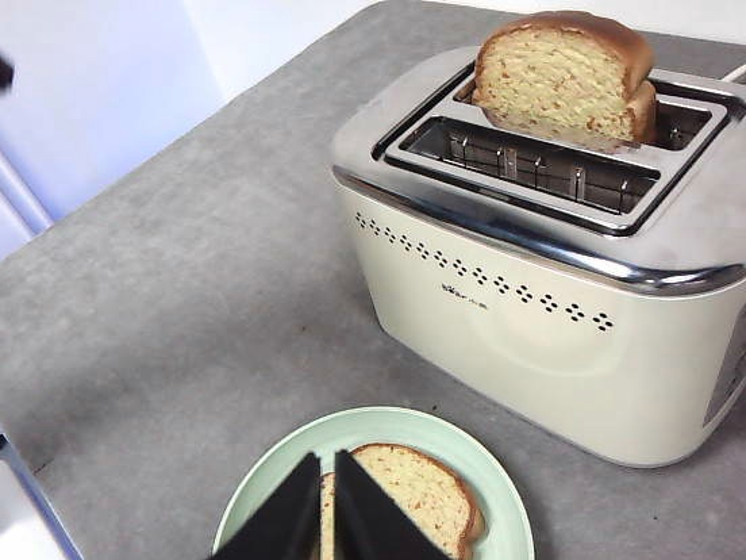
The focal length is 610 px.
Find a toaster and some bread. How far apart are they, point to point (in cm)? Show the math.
Toaster: pixel (566, 276), depth ≈ 28.1 cm
Bread: pixel (554, 68), depth ≈ 30.7 cm
Offset across the image ≈ 10.6 cm
Depth offset = 30.7 − 28.1 = 2.6 cm
Total distance = √(offset across the image² + depth offset²) = √(10.6² + 2.6²) = 10.9 cm
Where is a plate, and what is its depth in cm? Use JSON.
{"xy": [504, 557], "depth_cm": 36.7}
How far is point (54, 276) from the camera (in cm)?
70.6
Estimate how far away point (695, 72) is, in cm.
61.8
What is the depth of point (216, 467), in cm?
47.2
